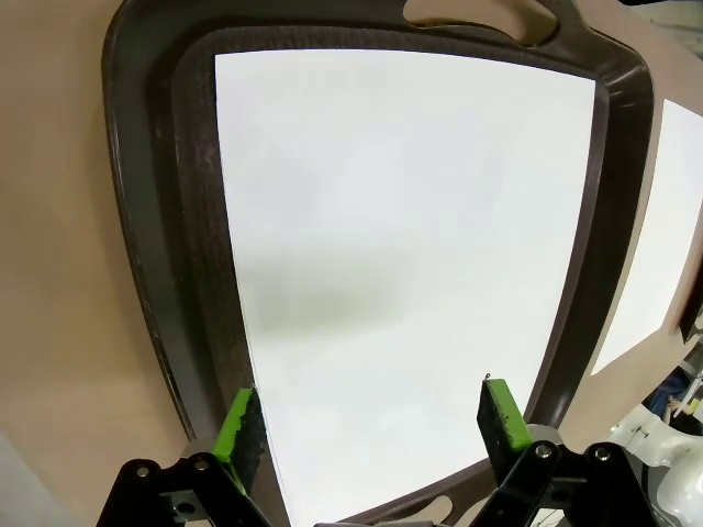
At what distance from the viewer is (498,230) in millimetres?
205

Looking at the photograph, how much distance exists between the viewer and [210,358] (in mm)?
164

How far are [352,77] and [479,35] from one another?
2.60 inches

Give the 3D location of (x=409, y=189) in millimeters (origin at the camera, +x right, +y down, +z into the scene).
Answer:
(26, -34, 171)

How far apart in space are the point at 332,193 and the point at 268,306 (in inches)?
2.15

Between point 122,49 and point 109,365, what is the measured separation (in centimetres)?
12.9

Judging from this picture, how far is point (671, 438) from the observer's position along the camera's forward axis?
2.186ft

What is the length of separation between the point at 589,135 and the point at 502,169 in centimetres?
8.1

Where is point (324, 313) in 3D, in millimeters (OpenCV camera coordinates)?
(-11, 21, 180)

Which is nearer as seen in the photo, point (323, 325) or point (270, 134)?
point (270, 134)

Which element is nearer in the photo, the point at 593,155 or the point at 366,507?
the point at 593,155

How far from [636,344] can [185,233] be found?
0.53 meters

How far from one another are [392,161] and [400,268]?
52mm

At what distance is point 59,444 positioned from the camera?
15.2 cm

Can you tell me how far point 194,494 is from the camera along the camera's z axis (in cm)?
8.5

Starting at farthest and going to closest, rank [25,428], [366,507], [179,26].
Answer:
1. [366,507]
2. [25,428]
3. [179,26]

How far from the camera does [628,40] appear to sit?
0.20 m

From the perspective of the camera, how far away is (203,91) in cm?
12.0

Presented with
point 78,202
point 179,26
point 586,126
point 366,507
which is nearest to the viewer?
point 179,26

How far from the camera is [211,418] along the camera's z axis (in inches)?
6.89

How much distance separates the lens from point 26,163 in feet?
0.34

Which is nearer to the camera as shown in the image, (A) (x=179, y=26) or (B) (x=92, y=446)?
(A) (x=179, y=26)

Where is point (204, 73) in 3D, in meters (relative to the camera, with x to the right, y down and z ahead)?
(-0.049, -0.066, 0.117)
